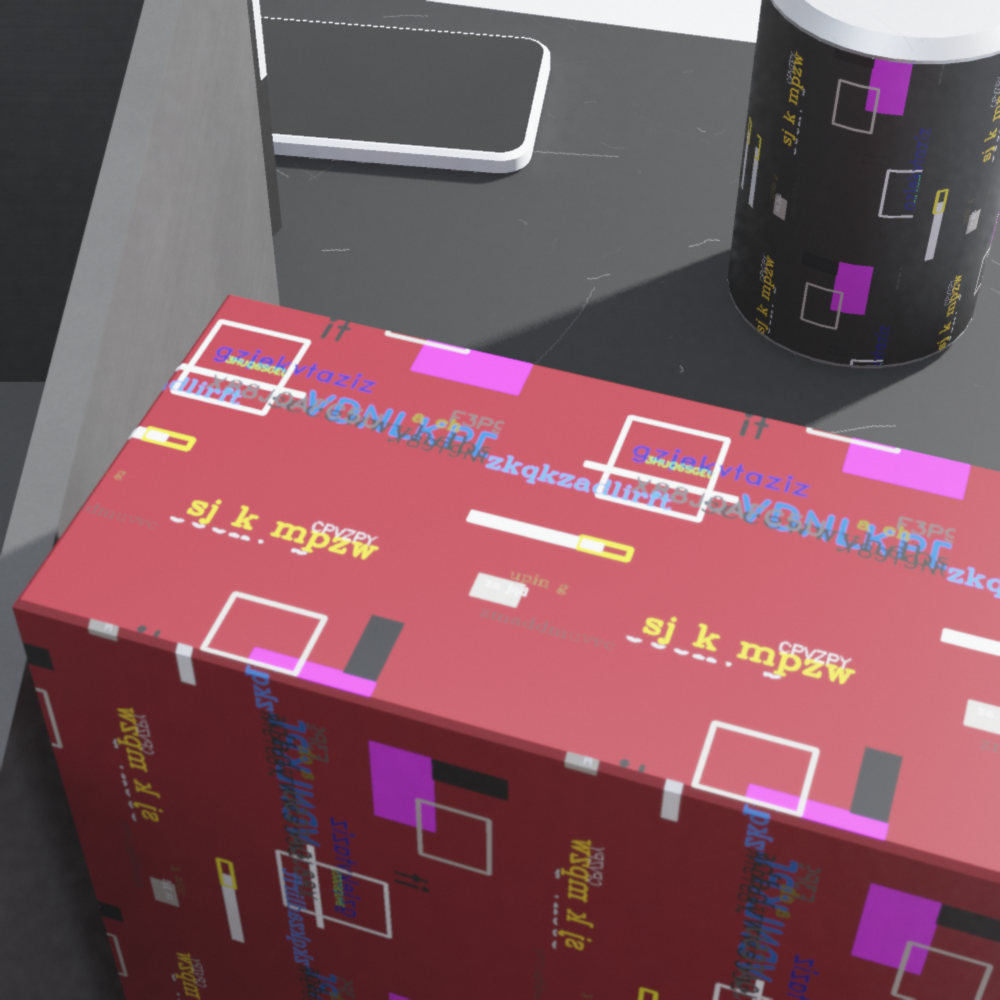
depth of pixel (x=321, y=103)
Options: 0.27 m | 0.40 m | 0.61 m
0.61 m
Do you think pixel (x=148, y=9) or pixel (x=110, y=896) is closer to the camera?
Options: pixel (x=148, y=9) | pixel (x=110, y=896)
pixel (x=110, y=896)
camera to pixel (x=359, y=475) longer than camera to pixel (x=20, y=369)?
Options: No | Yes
No
